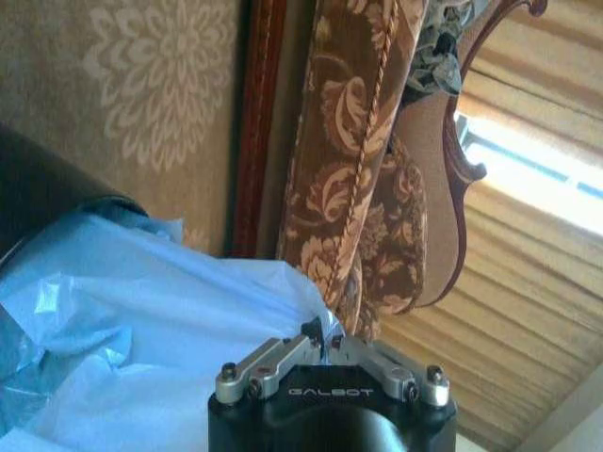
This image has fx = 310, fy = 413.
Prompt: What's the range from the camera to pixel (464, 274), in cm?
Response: 252.6

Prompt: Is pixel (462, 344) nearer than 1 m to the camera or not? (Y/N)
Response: N

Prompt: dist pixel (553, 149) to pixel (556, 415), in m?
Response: 1.876

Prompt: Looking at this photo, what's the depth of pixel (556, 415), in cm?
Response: 268.0

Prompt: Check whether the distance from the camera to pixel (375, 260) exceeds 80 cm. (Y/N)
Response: Y

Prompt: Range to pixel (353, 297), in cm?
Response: 124.2

